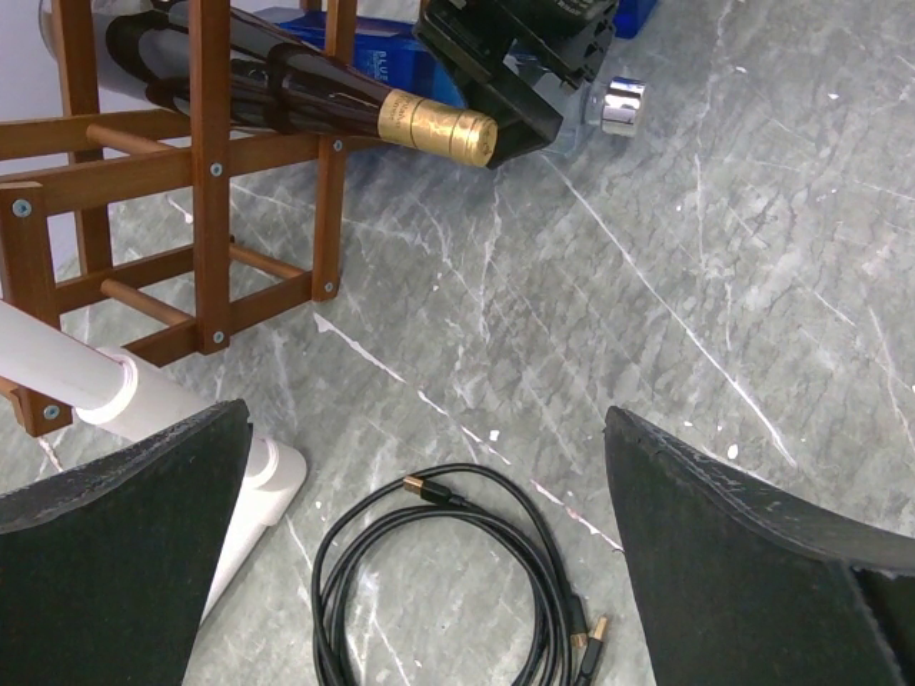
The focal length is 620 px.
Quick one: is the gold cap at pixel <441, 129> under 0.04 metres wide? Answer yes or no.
yes

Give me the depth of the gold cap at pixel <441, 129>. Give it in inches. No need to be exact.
13 inches

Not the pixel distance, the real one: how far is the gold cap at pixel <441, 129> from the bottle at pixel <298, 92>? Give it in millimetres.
94 millimetres

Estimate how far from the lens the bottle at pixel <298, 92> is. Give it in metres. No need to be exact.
0.36 metres

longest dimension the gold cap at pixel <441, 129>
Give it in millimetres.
68 millimetres

